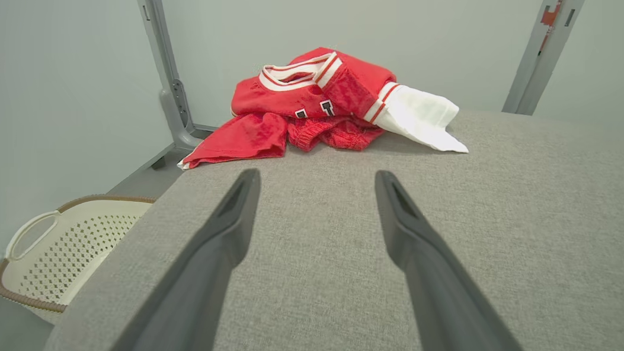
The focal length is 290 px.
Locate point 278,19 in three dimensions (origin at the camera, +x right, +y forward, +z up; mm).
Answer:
(-87, 737, 410)

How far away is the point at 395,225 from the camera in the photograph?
8.3 centimetres

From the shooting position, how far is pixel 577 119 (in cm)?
69.6

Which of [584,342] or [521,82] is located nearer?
[584,342]

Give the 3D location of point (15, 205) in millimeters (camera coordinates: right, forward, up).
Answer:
(-557, 515, -57)

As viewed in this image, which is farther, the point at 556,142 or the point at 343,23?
the point at 343,23

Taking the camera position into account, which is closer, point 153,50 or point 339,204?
point 339,204

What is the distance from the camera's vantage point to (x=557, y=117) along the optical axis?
70.8cm

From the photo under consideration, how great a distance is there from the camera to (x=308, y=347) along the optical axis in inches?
7.53

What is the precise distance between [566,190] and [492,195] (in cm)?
8.1

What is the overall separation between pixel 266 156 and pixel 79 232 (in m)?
0.543

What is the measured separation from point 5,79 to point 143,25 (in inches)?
13.69

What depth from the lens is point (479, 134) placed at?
38.2cm

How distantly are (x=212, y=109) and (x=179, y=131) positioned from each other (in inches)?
5.34

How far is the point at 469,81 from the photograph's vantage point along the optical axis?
712mm

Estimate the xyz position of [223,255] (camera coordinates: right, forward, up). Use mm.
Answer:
(-23, 76, -21)

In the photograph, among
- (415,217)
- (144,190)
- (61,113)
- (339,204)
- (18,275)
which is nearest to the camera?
(415,217)

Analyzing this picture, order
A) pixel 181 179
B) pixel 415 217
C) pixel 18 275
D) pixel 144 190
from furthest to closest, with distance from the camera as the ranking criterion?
pixel 144 190 → pixel 18 275 → pixel 181 179 → pixel 415 217

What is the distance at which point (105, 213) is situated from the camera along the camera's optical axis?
62.7 centimetres

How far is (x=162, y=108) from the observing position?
823mm

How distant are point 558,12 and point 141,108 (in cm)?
101.7

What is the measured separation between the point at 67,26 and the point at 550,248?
836 mm

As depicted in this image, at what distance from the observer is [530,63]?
0.657 metres
